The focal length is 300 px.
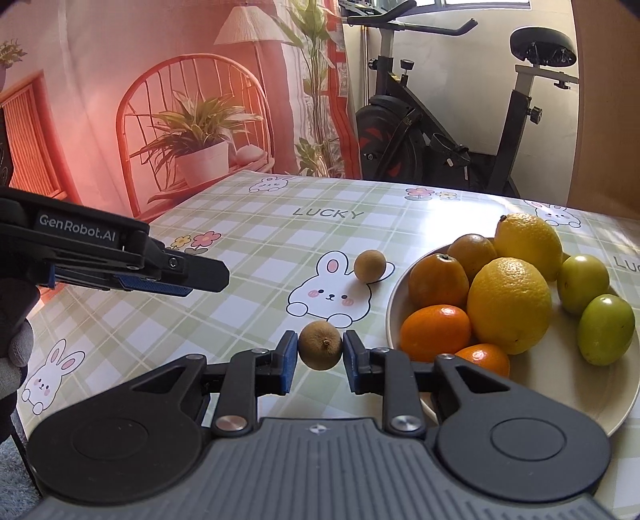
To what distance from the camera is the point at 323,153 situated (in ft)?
3.314

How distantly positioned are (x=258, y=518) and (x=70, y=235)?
4.52 inches

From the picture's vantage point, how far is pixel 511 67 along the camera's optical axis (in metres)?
0.763

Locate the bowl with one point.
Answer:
(592, 404)

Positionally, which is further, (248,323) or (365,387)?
(248,323)

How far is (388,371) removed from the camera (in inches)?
3.20

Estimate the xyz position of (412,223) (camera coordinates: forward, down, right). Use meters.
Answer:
(0.318, -0.045, 0.105)

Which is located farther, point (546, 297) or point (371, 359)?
point (546, 297)

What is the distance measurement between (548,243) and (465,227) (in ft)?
0.436

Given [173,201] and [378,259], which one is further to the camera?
[173,201]

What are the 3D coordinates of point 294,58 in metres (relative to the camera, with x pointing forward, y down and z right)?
(0.734, -0.610, -0.070)

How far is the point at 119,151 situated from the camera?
0.505 m

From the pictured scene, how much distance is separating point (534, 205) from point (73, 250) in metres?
0.459

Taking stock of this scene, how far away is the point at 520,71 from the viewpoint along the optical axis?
55.3 cm

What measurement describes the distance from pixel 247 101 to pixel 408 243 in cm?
60.6

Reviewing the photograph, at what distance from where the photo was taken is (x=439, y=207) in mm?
344

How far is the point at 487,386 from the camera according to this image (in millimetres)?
68

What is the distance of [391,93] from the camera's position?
3.283ft
